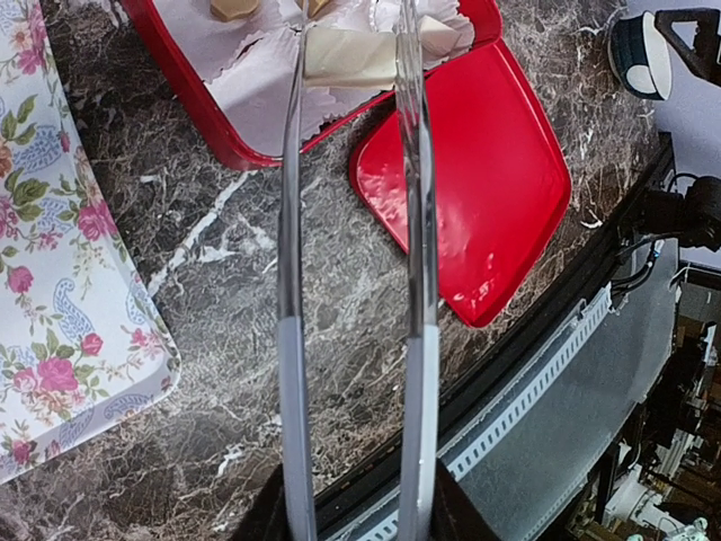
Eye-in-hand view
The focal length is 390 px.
(1) Which word, left or right, makes 'the lid at <501, 174> is not to the ___ of the gripper' true from the camera's view?
Solution: Left.
(2) Suppose a hand presses on the camera-view right side of the lid at <501, 174> and shoves it sideways; will the lid at <501, 174> go away from the gripper or toward the gripper?
Solution: Toward the gripper.
(3) In normalised coordinates running from -1 at the left edge to +1 at the right edge, is the floral tray at <88, 354>'s horizontal coordinate positive or negative?
Solution: Negative.
